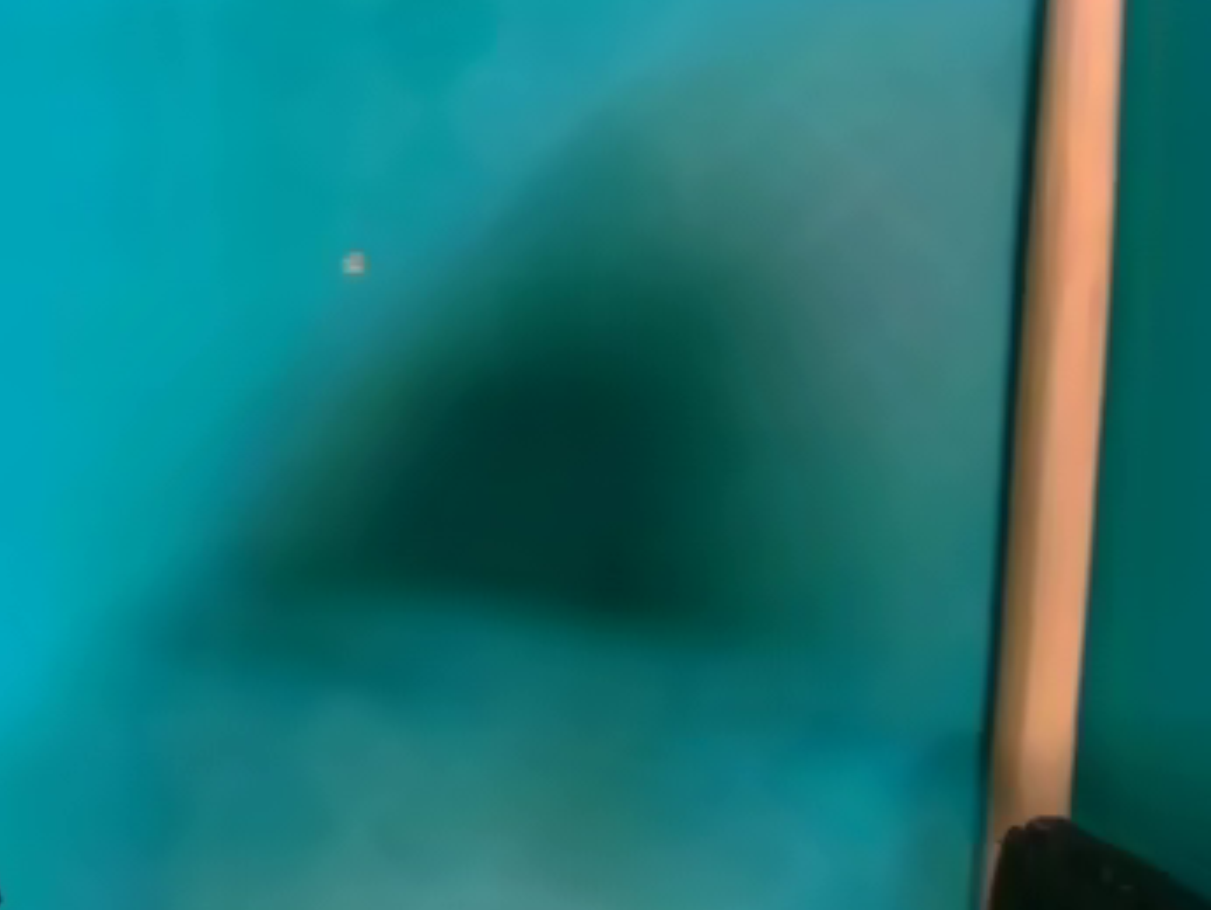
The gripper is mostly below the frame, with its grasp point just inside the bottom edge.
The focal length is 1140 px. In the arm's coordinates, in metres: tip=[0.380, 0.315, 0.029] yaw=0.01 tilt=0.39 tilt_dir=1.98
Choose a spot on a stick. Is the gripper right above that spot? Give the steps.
Stick: at (1083, 22)
Where the gripper would land: (530, 754)
Error right in the image: about 0.053 m
Error up in the image: about 0.074 m
Image right, in the arm's axes = (cos(yaw), sin(yaw)) = (cos(0.01), sin(0.01)) = (1.000, 0.010)
Image up, in the arm's axes = (-sin(yaw), cos(yaw)) = (-0.010, 1.000)
Move = error right * image right + error up * image up = 0.053 * (1.000, 0.010) + 0.074 * (-0.010, 1.000) = (0.052, 0.075) m
Target = tip + move = (0.380, 0.315) + (0.052, 0.075) = (0.432, 0.390) m
Length of the move = sqrt(0.052^2 + 0.075^2) = 0.091 m
Lined up (within 0.02 m)? 0.091 >= 0.02, so no
